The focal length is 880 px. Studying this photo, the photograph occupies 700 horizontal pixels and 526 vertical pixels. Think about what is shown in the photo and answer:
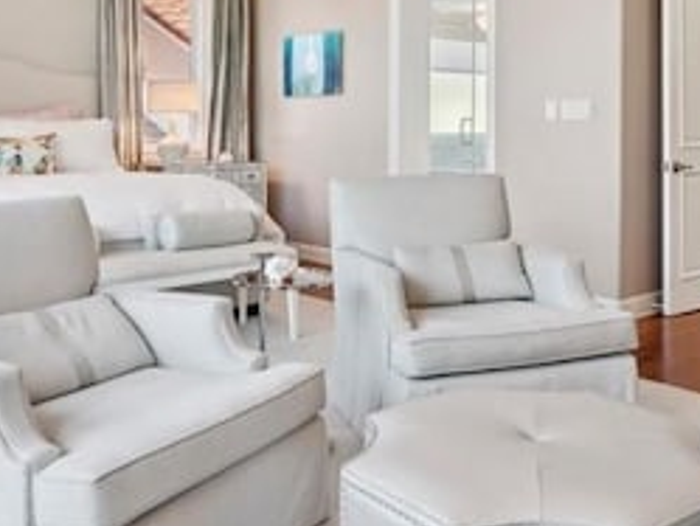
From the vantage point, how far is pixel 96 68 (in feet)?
21.2

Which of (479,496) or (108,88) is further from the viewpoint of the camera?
(108,88)

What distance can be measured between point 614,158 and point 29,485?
12.4 feet

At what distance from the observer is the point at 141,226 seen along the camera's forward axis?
4.45 metres

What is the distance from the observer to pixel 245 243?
4.64 metres

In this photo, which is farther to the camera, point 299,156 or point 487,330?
point 299,156

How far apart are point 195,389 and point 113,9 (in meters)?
4.89

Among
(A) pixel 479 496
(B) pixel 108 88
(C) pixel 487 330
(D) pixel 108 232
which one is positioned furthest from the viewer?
(B) pixel 108 88

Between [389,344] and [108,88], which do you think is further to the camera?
[108,88]

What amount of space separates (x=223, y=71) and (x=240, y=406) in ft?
17.6

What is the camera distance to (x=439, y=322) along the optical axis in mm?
3065

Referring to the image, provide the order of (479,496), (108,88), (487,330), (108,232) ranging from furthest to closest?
(108,88)
(108,232)
(487,330)
(479,496)

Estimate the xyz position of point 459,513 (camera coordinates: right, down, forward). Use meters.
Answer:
(0.20, 0.43, 1.63)

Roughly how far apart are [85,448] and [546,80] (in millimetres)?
3934

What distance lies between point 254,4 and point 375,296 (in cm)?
472

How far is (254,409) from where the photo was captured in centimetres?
212

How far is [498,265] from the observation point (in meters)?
3.38

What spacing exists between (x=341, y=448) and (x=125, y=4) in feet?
15.0

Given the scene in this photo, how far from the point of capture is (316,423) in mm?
2444

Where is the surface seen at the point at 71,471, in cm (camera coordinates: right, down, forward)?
(-52, 38, 175)

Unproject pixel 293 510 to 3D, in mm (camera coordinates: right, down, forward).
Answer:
(-139, 610, 2336)

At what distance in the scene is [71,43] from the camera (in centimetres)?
634

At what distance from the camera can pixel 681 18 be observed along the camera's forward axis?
15.8ft
